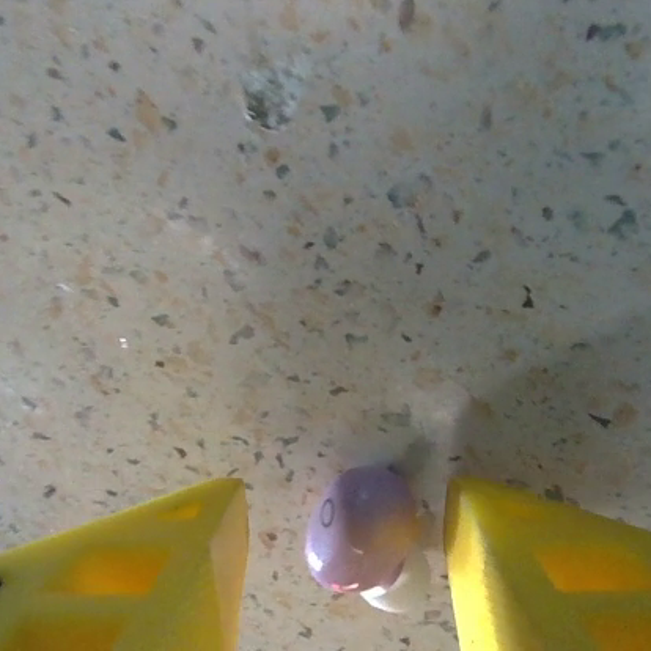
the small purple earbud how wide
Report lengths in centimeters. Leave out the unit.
1.5
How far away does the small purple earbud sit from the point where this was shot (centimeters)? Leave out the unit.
8.6
